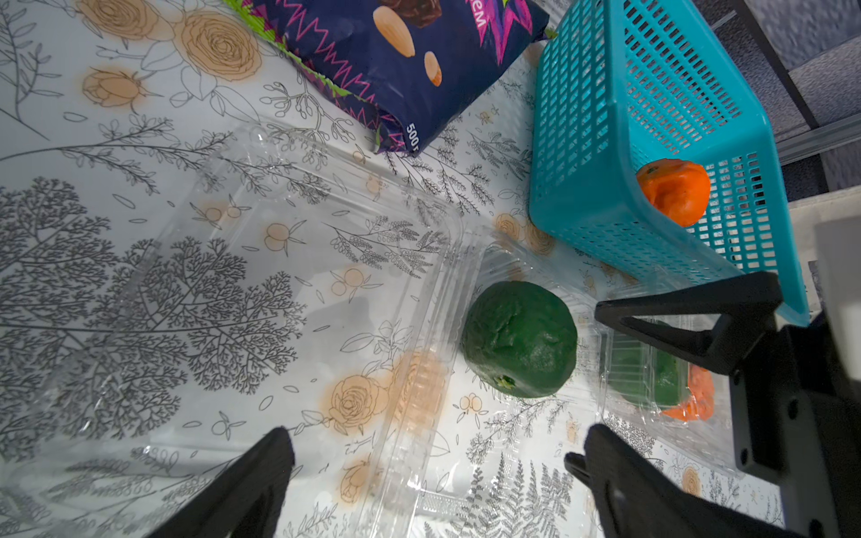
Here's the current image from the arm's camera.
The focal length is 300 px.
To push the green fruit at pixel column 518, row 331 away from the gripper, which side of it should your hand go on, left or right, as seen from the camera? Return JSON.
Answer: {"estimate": "left"}
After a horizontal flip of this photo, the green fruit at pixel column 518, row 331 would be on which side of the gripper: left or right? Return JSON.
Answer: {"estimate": "left"}
